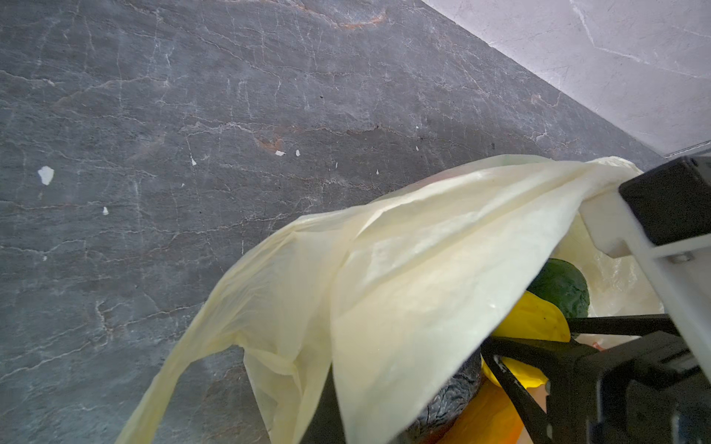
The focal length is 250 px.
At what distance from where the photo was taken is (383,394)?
0.243 feet

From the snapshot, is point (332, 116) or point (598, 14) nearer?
point (332, 116)

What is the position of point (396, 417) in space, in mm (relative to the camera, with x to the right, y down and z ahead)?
(12, 56, 72)

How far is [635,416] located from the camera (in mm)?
98

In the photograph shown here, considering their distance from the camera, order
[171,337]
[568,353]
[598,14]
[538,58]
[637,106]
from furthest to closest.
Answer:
[637,106], [538,58], [598,14], [171,337], [568,353]

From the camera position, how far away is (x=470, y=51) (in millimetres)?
347

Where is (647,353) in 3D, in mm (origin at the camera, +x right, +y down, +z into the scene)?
(125, 57, 106)

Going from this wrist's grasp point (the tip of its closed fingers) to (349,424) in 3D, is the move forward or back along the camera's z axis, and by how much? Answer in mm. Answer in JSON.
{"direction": "back", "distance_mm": 33}

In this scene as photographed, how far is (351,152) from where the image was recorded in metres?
0.225

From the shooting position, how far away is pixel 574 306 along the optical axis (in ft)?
0.660

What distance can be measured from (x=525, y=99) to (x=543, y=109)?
0.040 meters

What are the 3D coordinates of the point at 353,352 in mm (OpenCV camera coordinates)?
(-1, 45, 85)

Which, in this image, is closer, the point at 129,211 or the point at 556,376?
the point at 556,376

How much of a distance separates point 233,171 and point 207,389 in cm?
12.8

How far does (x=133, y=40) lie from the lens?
0.584ft

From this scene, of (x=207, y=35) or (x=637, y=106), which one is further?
(x=637, y=106)

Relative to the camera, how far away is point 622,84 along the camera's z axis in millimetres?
441

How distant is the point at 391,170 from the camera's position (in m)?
0.237

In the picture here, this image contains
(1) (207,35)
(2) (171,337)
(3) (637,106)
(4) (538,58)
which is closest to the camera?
(2) (171,337)

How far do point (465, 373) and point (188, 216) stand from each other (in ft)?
0.643

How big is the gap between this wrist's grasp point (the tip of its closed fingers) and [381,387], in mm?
21

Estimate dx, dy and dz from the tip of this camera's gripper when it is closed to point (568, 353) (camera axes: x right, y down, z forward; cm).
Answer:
(9.6, 0.8, 1.7)

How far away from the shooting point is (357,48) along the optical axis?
26.2cm

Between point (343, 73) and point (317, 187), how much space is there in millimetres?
119

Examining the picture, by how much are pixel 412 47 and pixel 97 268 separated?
0.342 metres

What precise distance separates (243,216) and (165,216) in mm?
45

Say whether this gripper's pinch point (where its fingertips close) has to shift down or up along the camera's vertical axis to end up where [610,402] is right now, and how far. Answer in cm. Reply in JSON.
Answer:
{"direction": "down", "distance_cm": 2.2}
